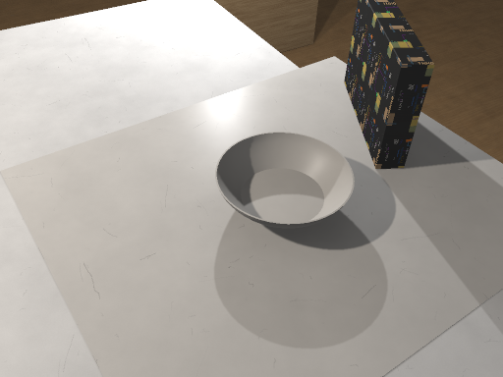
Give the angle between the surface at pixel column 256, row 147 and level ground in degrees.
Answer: about 53 degrees
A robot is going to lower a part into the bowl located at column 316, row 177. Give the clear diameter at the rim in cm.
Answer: about 13.9 cm
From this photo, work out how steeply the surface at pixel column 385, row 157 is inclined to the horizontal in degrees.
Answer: about 90 degrees
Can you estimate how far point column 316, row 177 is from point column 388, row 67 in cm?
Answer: about 13.8 cm
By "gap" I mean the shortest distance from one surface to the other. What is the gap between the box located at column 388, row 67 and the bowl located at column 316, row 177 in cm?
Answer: about 5.2 cm
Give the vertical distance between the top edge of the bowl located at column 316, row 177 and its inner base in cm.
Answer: about 3.1 cm
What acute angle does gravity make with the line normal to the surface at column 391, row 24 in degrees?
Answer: about 0 degrees
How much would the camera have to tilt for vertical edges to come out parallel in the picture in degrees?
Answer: about 43 degrees
